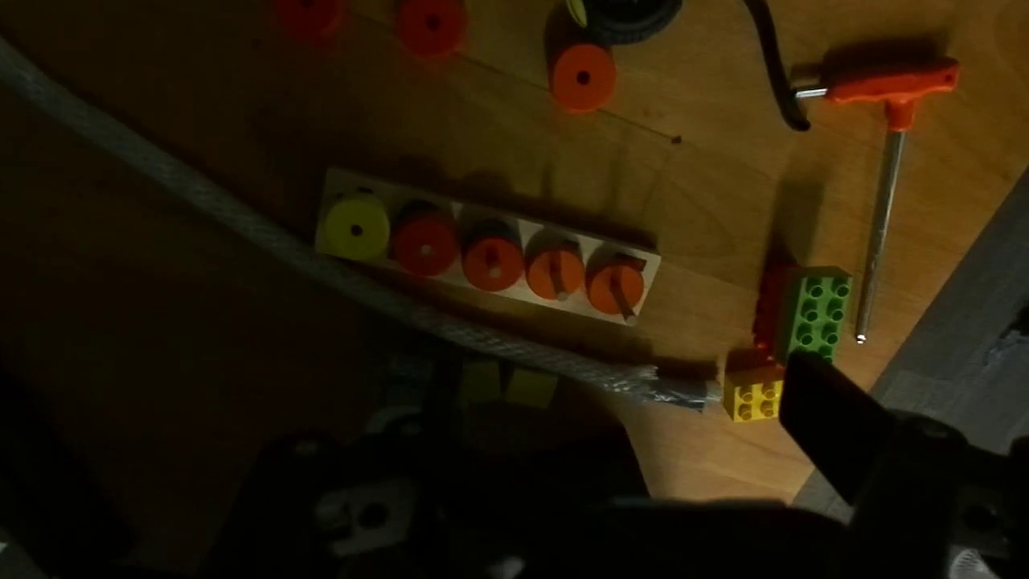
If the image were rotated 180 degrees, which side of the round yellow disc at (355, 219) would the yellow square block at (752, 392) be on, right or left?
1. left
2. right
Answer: 1.
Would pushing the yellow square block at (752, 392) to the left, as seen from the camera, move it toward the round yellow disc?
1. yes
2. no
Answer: 1.
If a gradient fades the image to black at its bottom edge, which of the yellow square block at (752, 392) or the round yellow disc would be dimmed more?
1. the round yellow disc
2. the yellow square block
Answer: 2.
